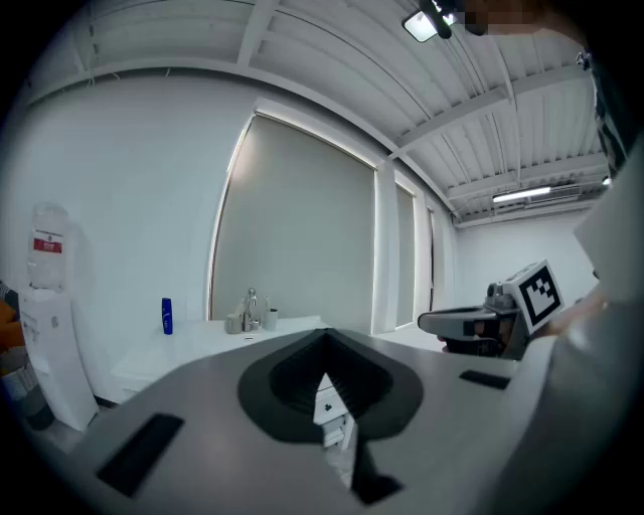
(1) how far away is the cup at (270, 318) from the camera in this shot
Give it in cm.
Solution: 77.5 centimeters
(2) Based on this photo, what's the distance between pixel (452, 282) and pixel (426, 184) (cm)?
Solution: 200.2 centimeters
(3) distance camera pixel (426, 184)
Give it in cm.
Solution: 213.7 centimeters
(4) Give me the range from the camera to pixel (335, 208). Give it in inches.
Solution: 53.3 inches
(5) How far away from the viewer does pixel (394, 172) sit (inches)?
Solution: 67.4 inches
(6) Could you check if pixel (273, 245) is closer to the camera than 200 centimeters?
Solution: Yes
